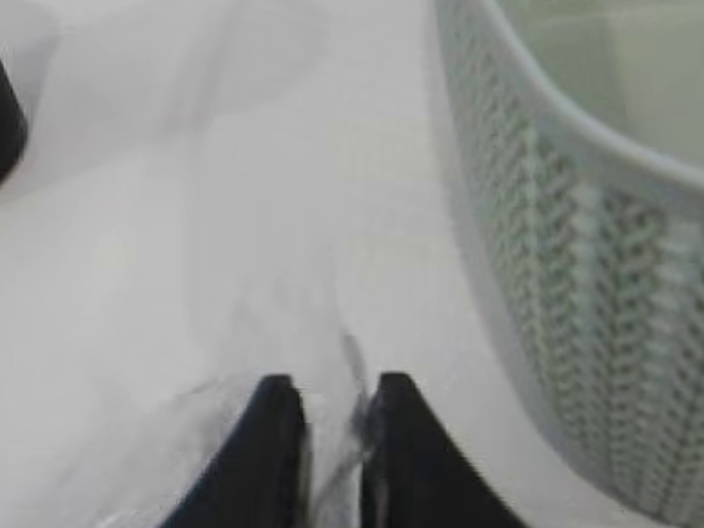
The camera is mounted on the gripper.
<question>What distance separates the surface at column 474, row 218 from the green basket at column 661, row 175?</question>
<answer>0.130 m</answer>
<question>What distance separates the surface at column 664, row 207 from the surface at column 429, row 499?</question>
<answer>0.041 m</answer>
<question>What distance separates the surface at column 146, row 278 from the surface at column 298, row 231?</question>
<answer>0.040 m</answer>
<question>What distance separates the surface at column 322, row 356 from the surface at column 247, row 296?</question>
<answer>0.027 m</answer>
<question>In this photo, does the surface at column 146, row 278 lie less than 0.1 m from the point the shot was taken from? Reply YES or NO.</question>
<answer>NO</answer>
<question>What is the depth value of the green basket at column 661, row 175?</question>
<answer>0.095 m</answer>
<question>The surface at column 664, row 207 and the surface at column 474, row 218: which is further from the camera?</question>
<answer>the surface at column 474, row 218</answer>
<question>Who's closer to the camera, the surface at column 322, row 356 or the surface at column 298, row 231?</question>
<answer>the surface at column 322, row 356</answer>
